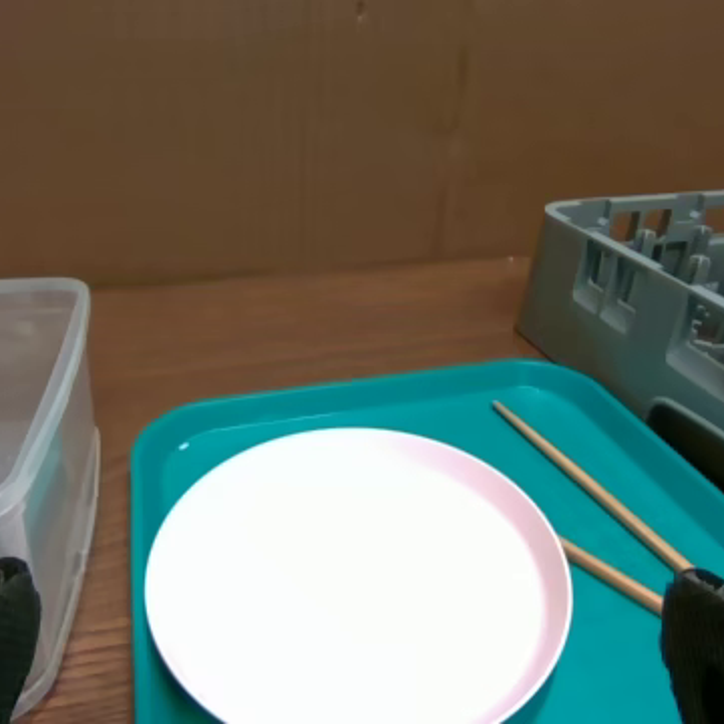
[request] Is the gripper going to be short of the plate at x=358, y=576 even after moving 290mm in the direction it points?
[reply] no
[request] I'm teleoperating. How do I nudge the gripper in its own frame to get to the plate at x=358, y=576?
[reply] 3mm right / 151mm down / 160mm forward
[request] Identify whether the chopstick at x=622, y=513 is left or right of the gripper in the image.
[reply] right
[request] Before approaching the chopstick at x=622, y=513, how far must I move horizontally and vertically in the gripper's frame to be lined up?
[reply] 144mm right / 152mm down
